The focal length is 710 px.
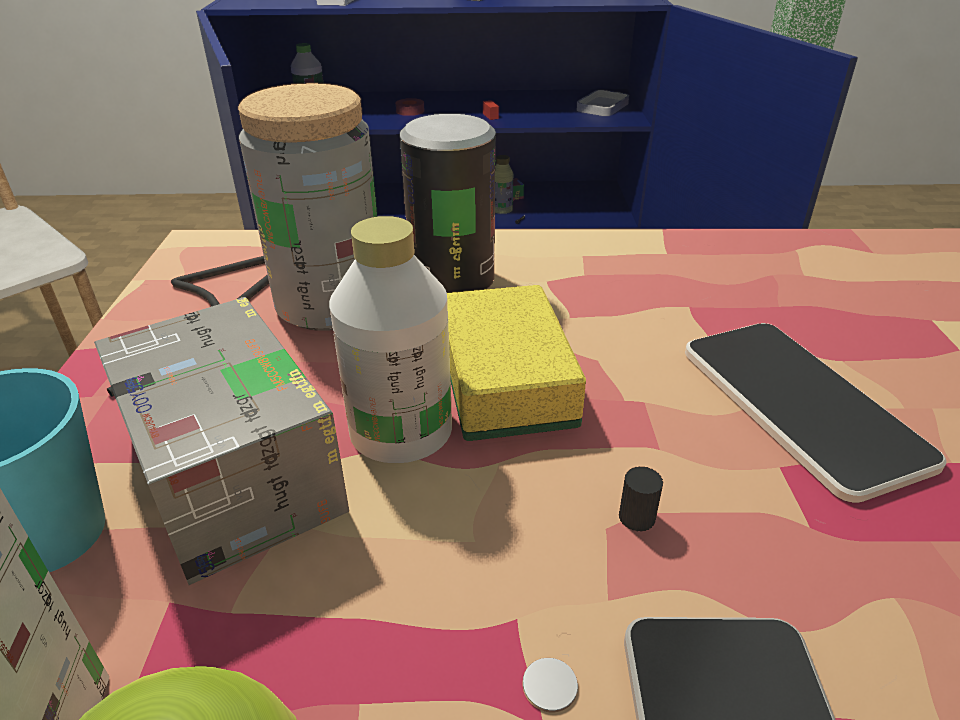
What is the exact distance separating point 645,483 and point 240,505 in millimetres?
192

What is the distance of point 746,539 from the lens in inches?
13.88

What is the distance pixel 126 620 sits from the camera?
0.318m

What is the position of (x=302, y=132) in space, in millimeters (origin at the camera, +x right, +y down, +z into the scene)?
(-105, -134, 419)

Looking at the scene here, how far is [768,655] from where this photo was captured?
0.294 meters

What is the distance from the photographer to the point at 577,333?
1.642ft

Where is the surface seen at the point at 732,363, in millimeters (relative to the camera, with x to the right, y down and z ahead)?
(163, 2, 457)

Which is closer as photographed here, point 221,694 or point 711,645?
point 221,694

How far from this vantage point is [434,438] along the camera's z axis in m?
0.398

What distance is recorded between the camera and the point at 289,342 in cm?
49.4

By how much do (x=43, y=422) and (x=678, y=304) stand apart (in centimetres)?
41.3

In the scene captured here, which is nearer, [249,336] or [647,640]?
[647,640]

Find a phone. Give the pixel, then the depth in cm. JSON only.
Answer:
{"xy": [815, 413], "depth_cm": 41.7}

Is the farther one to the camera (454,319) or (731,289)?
(731,289)

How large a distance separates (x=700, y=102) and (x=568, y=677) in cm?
126.5

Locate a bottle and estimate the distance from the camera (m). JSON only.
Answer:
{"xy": [392, 346], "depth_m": 0.350}

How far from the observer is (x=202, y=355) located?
364mm

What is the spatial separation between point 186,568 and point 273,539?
41mm

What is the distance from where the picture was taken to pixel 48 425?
0.354m
